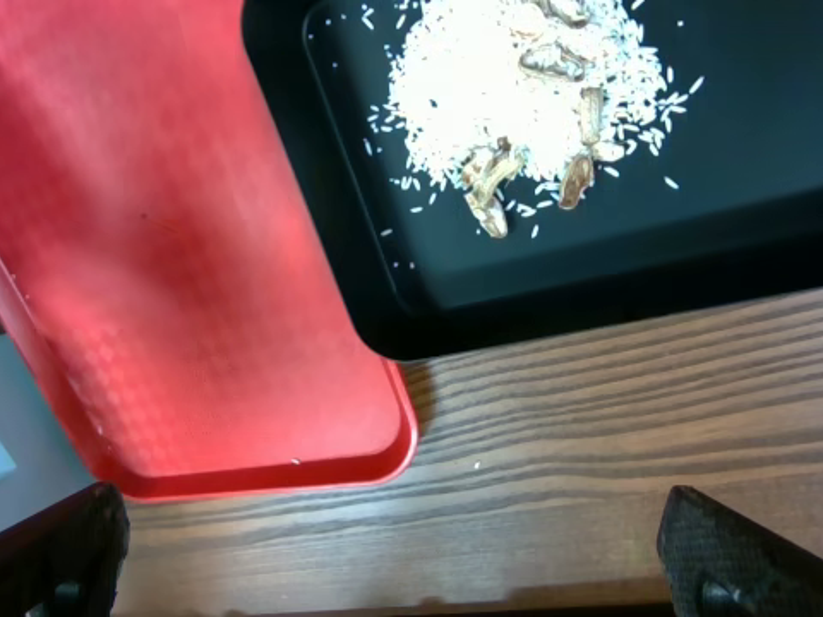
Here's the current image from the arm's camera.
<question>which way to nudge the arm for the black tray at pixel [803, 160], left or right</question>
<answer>It's right for the black tray at pixel [803, 160].</answer>
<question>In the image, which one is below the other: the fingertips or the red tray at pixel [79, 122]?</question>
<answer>In the image, the fingertips are below the red tray at pixel [79, 122].</answer>
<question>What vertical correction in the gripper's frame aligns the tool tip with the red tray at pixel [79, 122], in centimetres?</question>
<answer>In the gripper's frame, the vertical correction needed to align with the red tray at pixel [79, 122] is 3.4 centimetres up.</answer>
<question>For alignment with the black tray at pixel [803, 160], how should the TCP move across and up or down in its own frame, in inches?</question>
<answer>The alignment correction needed for the black tray at pixel [803, 160] in the gripper frame is 6.6 inches right and 1.3 inches up.</answer>
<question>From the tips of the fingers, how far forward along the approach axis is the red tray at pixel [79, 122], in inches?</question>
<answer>Something like 11.0 inches.</answer>
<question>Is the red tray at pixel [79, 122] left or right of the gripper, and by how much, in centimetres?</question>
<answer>19.3 centimetres left to line up with the red tray at pixel [79, 122].</answer>
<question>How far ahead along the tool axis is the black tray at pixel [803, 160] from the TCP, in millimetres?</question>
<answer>I'd say 161 millimetres.</answer>
